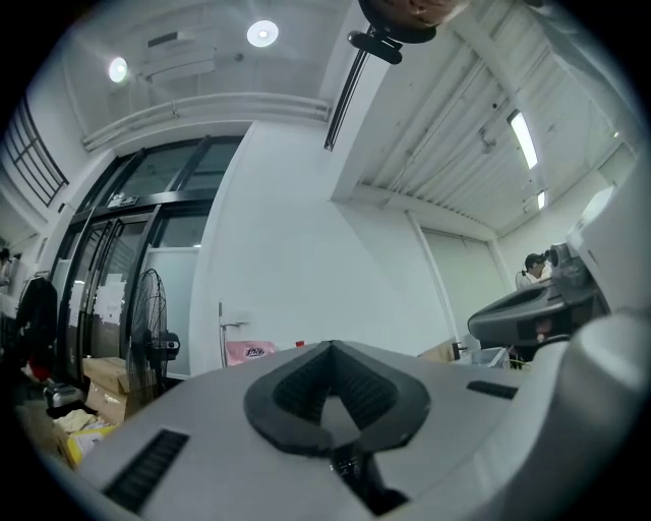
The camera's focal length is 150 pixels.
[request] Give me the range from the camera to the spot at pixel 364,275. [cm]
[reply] Around 132.3 cm.
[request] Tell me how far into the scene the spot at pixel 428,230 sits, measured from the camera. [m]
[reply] Around 2.327 m.
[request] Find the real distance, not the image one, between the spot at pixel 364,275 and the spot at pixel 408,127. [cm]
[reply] Around 151.8 cm.
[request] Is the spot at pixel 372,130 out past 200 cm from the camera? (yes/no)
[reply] No.
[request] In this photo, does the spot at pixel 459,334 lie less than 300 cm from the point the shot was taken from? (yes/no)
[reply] Yes.
